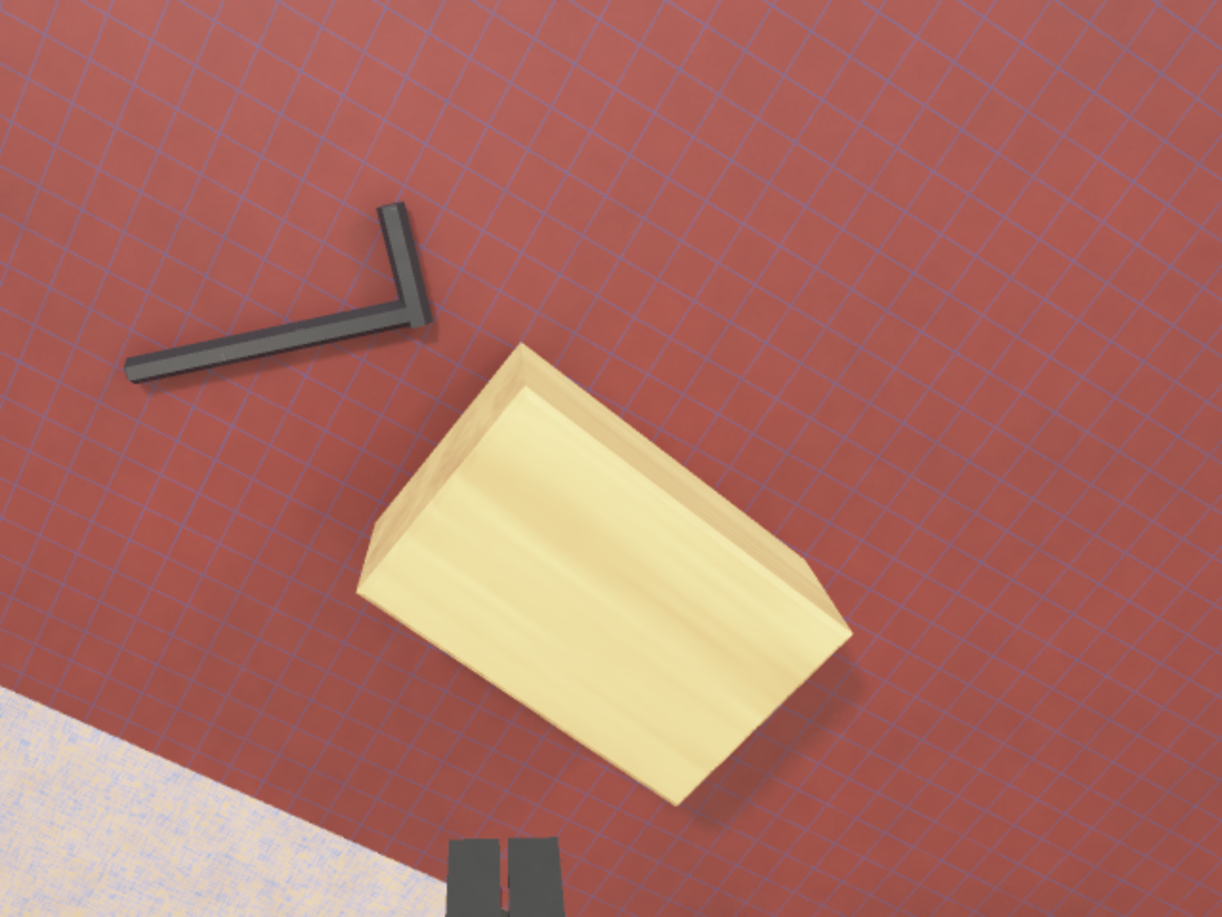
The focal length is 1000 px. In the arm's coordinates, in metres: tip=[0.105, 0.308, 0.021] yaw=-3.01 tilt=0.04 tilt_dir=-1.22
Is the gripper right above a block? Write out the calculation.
Block: pixel (598, 581)
Where the gripper would land: (502, 619)
Offset right in the image ≈ 0.018 m
Offset up in the image ≈ 0.008 m
Image right, in the arm's axes = (cos(yaw), sin(yaw)) = (cos(-3.01), sin(-3.01)) = (-0.991, -0.131)
Image up, in the arm's axes = (-sin(yaw), cos(yaw)) = (0.131, -0.991)
Move = offset right × image right + offset up × image up = 0.018 × (-0.991, -0.131) + 0.008 × (0.131, -0.991) = (-0.017, -0.010) m
New position = tip + move = (0.105, 0.308) + (-0.017, -0.010) = (0.088, 0.298) m
Length of the move = √((-0.017)² + (-0.010)²) = 0.01972 m
Lined up (within 0.02 m)? 0.01972 < 0.02, so yes
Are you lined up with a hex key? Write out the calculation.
Hex key: pixel (308, 329)
Where the gripper would land: (502, 619)
Offset right in the image ≈ -0.038 m
Offset up in the image ≈ 0.049 m
Image right, in the arm's axes = (cos(yaw), sin(yaw)) = (cos(-3.01), sin(-3.01)) = (-0.991, -0.131)
Image up, in the arm's axes = (-sin(yaw), cos(yaw)) = (0.131, -0.991)
Move = offset right × image right + offset up × image up = -0.038 × (-0.991, -0.131) + 0.049 × (0.131, -0.991) = (0.044, -0.044) m
New position = tip + move = (0.105, 0.308) + (0.044, -0.044) = (0.149, 0.264) m
Length of the move = √(0.044² + (-0.044)²) = 0.062 m
Lined up (within 0.02 m)? 0.062 ≥ 0.02, so no
